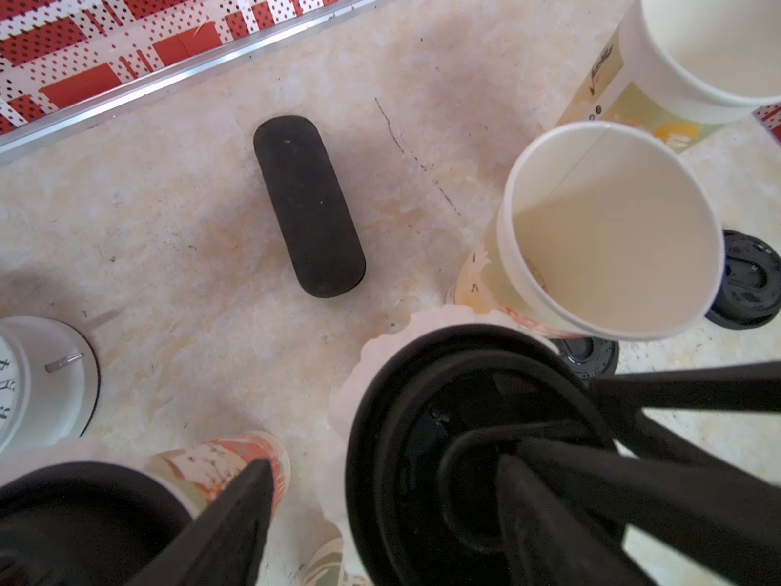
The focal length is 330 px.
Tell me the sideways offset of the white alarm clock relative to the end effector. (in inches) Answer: Left by 10.3 in
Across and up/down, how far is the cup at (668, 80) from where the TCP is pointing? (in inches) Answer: Right by 5.4 in, up by 4.0 in
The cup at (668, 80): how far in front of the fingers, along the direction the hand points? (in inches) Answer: 4.7 in
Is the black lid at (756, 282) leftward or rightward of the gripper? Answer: Right
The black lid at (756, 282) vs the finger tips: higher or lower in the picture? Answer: Higher
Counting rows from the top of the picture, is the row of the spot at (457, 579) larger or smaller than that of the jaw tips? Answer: Larger
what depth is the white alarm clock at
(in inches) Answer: 8.9 in
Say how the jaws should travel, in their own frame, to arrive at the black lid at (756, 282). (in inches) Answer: Right by 13.3 in, down by 1.6 in, forward by 8.1 in
